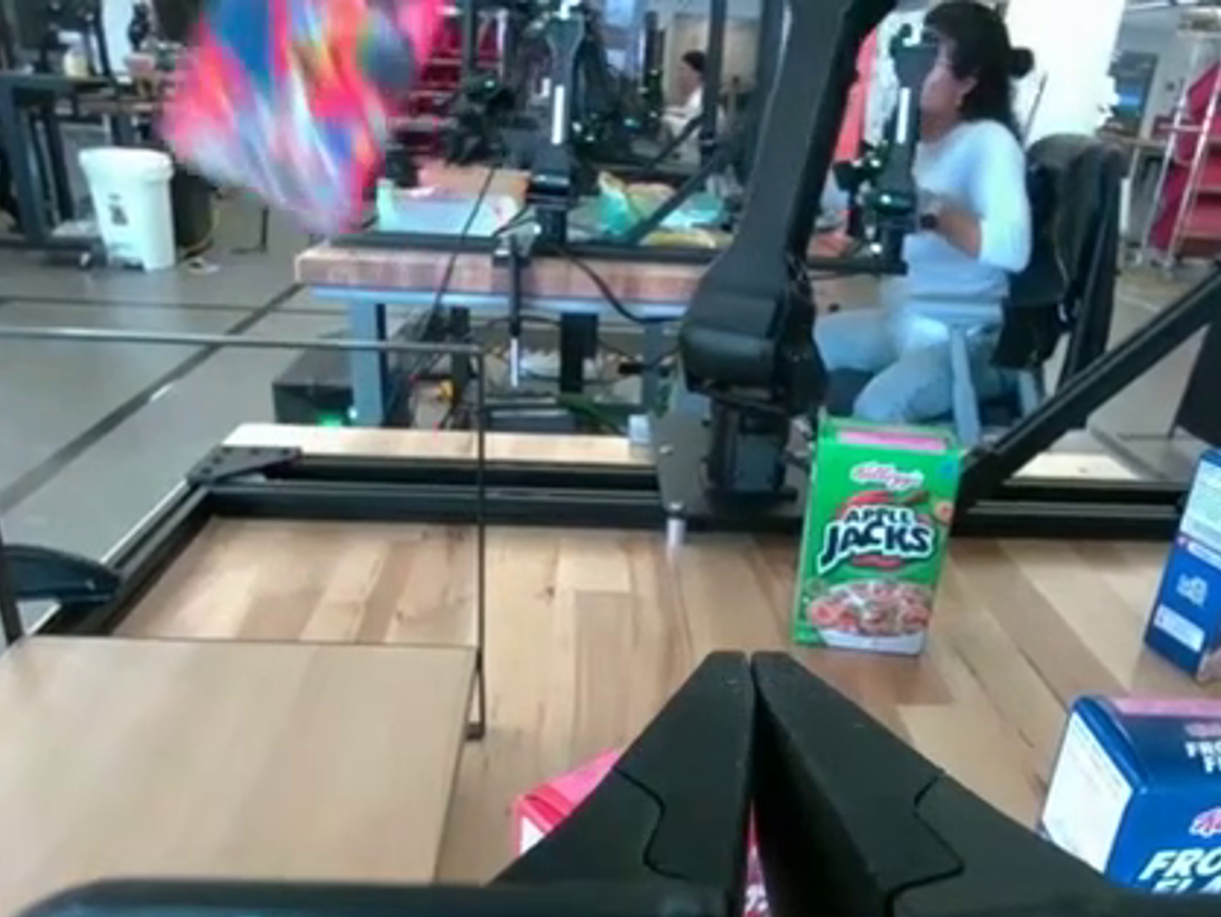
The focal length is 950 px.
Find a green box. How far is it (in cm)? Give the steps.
Location: (883, 480)
Edges: (863, 649), (891, 428)
Apparent size = sqrt((891 - 863)**2 + (649 - 428)**2) = 223 px
Physical size ~ 12.5 cm
Depth = focal length * physical size / apparent size = 950 * 12.5 / 223 = 53.3 cm
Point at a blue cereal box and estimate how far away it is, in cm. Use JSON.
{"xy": [1213, 801], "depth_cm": 24.9}
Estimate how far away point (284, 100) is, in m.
0.356
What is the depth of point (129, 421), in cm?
321.5
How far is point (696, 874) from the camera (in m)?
0.058
